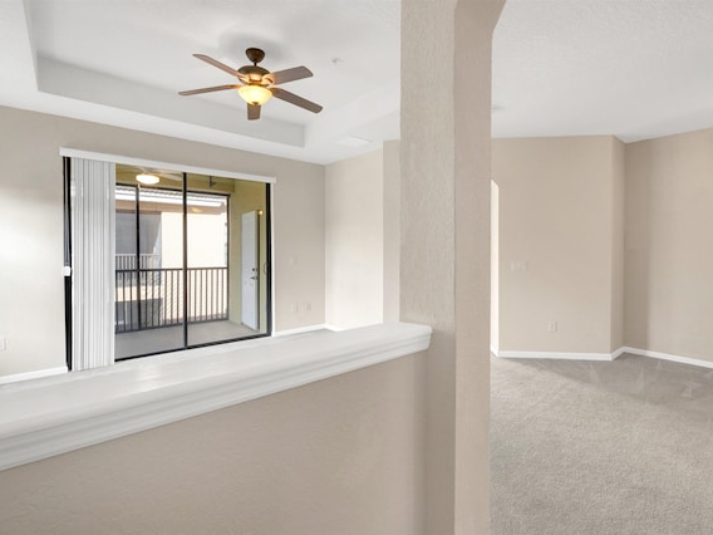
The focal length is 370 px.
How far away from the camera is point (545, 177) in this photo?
4477 millimetres

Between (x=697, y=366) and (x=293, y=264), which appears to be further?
(x=293, y=264)

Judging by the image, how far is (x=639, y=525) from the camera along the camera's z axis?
1.75 meters

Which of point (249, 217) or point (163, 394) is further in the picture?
point (249, 217)

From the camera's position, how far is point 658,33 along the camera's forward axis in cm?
249

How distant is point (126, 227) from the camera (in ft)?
15.1

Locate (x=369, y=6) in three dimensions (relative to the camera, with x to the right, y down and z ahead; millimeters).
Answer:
(84, -1663, 2391)

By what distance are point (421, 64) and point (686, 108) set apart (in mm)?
3910

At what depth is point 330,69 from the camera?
3363mm

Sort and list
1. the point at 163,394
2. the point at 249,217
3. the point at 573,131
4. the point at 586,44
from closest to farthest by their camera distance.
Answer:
the point at 163,394
the point at 586,44
the point at 573,131
the point at 249,217

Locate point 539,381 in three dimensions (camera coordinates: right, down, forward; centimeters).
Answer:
(178, 111, 366)

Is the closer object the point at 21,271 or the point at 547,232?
the point at 21,271

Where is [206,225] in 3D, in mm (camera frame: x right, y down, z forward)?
(-2132, -597, 5313)

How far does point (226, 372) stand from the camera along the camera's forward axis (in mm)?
816

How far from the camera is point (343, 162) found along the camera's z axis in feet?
18.9

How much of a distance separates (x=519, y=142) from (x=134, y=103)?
166 inches

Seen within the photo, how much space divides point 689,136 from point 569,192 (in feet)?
4.69

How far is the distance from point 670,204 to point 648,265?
0.76 m

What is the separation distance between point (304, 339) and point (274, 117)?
13.8 feet

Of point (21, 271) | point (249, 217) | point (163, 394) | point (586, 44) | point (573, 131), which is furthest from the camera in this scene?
point (249, 217)

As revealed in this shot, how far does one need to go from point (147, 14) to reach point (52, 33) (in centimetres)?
88

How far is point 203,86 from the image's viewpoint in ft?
12.1

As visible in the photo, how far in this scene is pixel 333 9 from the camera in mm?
2484
